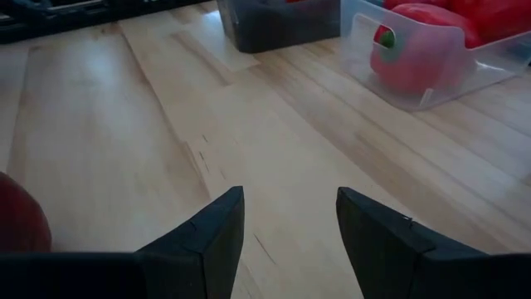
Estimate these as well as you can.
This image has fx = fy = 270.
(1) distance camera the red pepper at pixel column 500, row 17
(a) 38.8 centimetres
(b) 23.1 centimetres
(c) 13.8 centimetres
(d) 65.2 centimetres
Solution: (b)
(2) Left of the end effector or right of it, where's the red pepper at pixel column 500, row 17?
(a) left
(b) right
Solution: (b)
